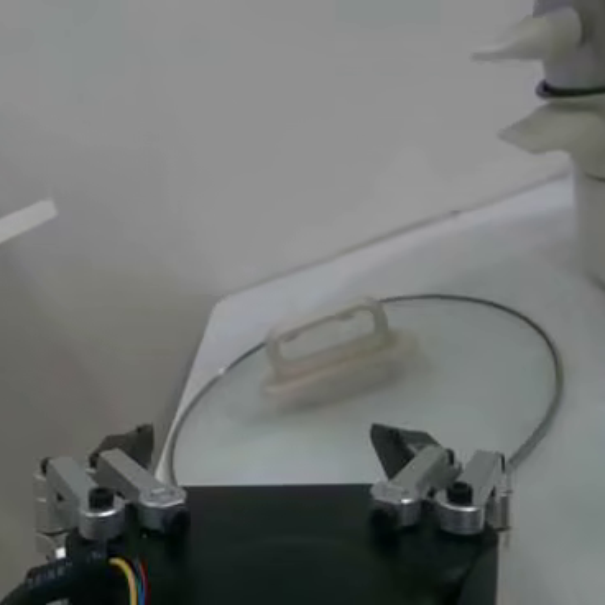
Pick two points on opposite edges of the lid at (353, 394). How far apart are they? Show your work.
Physical size ≈ 29.3 cm
Opposite edges: (175, 427), (557, 357)
Size in the image = √((557 - 175)² + (427 - 357)²) = 388 px
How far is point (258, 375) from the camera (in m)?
0.493
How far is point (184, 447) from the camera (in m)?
0.435
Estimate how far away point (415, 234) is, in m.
0.669
